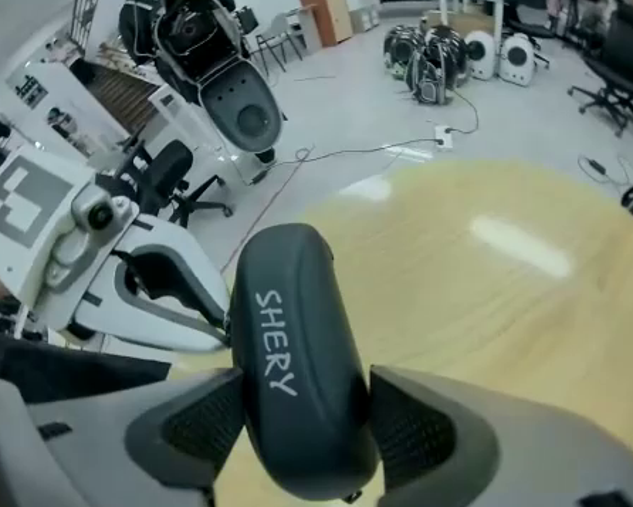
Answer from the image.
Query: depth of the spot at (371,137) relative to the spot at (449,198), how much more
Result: About 1141 mm further away.
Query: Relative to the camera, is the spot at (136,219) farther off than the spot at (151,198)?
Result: no
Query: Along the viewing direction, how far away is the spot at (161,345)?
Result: Its depth is about 106 mm.
